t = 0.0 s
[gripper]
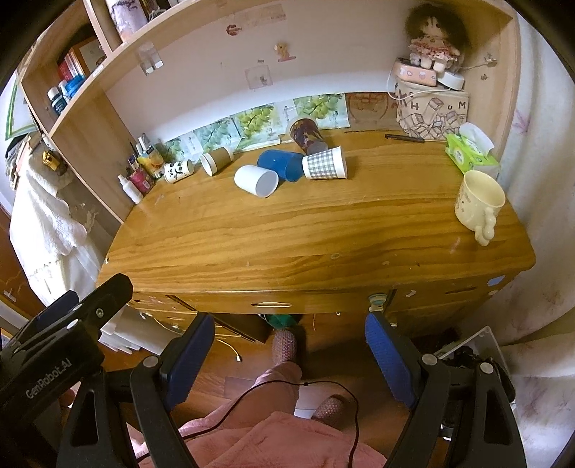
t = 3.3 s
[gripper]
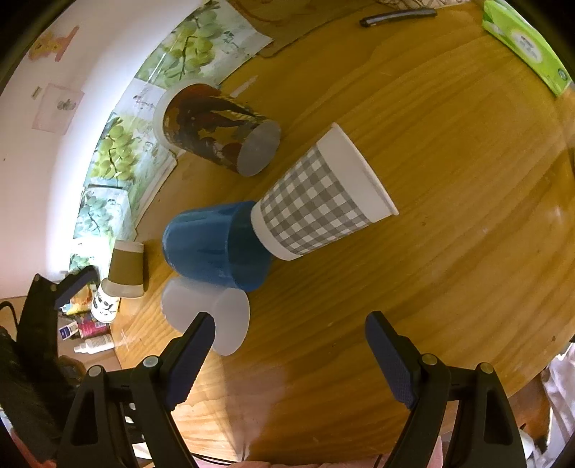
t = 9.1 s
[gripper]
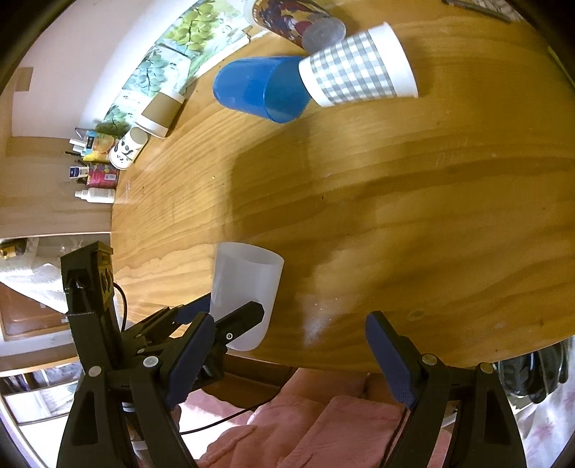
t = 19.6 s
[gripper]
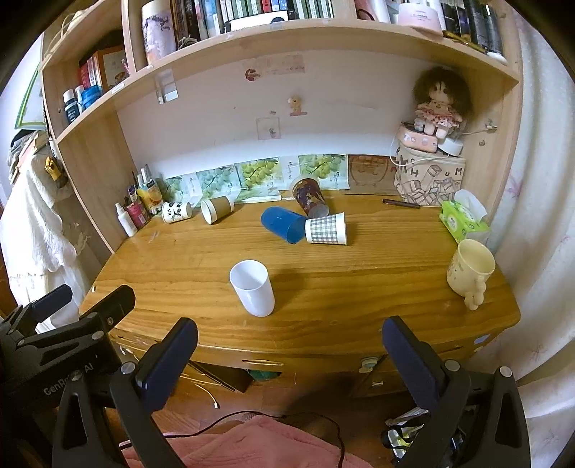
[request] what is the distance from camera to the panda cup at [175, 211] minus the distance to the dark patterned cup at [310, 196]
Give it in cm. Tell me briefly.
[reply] 8.3 centimeters more distance.
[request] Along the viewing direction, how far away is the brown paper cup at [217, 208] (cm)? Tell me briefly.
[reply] Depth: 58.7 centimeters.
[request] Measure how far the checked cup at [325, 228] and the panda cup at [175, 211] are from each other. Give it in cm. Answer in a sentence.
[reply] It's about 46.8 centimeters.
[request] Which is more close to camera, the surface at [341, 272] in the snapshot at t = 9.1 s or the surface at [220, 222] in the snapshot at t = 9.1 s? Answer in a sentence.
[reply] The nearer one is the surface at [341, 272] in the snapshot at t = 9.1 s.
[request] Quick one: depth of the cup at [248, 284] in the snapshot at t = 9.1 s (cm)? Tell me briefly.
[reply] Somewhere near 17.0 centimeters.
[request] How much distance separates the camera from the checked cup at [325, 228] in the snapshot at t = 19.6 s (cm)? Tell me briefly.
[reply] Roughly 45.5 centimeters.
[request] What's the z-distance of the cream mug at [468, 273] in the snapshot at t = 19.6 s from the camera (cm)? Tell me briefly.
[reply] Estimated at 30.2 centimeters.
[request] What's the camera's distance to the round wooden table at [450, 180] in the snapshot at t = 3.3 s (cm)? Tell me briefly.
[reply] Looks like 13.5 centimeters.
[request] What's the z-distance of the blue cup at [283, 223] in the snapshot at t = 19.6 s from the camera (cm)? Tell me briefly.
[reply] Somewhere near 48.4 centimeters.
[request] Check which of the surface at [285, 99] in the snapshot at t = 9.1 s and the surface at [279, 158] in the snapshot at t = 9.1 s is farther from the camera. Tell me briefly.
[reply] The surface at [279, 158] in the snapshot at t = 9.1 s.
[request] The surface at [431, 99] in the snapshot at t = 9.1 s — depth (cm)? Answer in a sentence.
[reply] The depth is 13.1 centimeters.
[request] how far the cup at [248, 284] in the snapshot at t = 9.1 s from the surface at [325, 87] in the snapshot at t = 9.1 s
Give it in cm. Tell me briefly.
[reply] About 16.9 centimeters, straight-line.
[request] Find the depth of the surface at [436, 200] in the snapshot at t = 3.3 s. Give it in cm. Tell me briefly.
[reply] Estimated at 14.2 centimeters.
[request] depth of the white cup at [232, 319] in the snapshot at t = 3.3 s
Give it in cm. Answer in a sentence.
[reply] The depth is 19.3 centimeters.
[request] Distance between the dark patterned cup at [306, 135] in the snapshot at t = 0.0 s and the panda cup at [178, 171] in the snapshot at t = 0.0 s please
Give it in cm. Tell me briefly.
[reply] Close to 41.2 centimeters.
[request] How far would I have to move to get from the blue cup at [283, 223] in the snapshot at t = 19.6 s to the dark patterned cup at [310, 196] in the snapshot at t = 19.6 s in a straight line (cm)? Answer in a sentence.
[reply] They're about 11.3 centimeters apart.
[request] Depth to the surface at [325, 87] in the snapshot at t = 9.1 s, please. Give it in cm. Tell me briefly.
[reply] Looks like 13.6 centimeters.
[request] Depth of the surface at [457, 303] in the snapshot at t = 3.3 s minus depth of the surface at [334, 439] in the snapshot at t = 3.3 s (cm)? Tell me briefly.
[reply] -4.8 centimeters, approximately.
